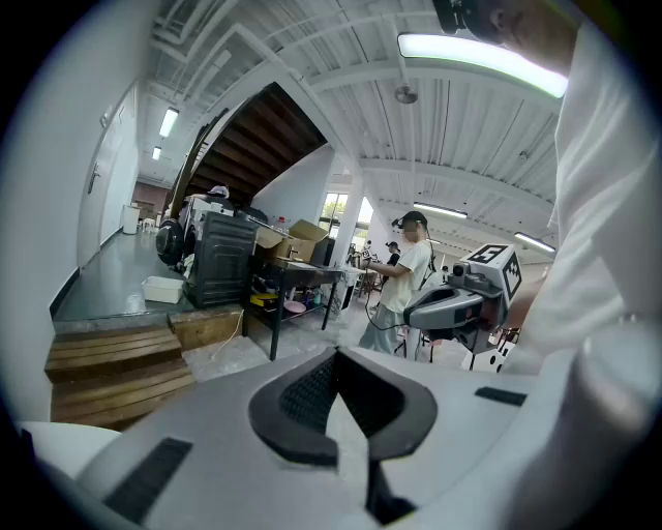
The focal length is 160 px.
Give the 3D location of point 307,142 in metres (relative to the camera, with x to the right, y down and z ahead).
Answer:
(-0.421, -2.047, 2.175)

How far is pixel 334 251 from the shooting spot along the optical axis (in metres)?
3.177

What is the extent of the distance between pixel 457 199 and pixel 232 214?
13.848 feet

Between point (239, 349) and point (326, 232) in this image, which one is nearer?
point (239, 349)

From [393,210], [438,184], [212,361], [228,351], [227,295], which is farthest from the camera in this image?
[393,210]

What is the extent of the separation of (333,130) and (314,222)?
1.354m

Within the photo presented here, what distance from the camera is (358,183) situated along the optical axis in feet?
9.544

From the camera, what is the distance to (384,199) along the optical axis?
4.176 metres

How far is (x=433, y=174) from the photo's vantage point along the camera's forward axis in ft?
6.794

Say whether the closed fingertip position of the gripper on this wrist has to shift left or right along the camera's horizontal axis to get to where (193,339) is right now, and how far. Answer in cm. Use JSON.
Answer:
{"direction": "left", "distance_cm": 118.5}

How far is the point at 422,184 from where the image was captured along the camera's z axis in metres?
2.750

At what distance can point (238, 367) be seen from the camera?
3.399 feet

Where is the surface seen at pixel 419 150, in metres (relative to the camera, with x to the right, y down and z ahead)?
(1.312, -1.755, 1.880)

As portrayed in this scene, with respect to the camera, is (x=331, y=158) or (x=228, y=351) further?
(x=331, y=158)

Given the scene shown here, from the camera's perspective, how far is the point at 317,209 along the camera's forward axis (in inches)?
92.13

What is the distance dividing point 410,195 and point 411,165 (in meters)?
1.259

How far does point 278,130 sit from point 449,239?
5.690 meters

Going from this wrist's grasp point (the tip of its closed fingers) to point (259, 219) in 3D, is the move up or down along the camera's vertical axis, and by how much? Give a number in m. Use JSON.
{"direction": "up", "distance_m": 0.783}

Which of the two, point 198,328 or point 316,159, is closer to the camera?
point 198,328

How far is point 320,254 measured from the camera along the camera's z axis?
289.0cm

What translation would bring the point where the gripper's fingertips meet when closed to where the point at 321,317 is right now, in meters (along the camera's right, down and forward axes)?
(-0.202, 0.783, 2.343)

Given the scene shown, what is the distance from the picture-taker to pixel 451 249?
490.7 centimetres

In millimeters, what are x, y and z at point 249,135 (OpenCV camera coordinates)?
(-1211, -1903, 1714)

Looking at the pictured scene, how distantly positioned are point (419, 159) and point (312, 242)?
2.224 meters

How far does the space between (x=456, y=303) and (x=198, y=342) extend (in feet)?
5.553

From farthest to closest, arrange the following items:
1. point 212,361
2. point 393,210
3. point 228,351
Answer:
1. point 393,210
2. point 228,351
3. point 212,361

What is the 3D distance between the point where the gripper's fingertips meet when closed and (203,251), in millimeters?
1441
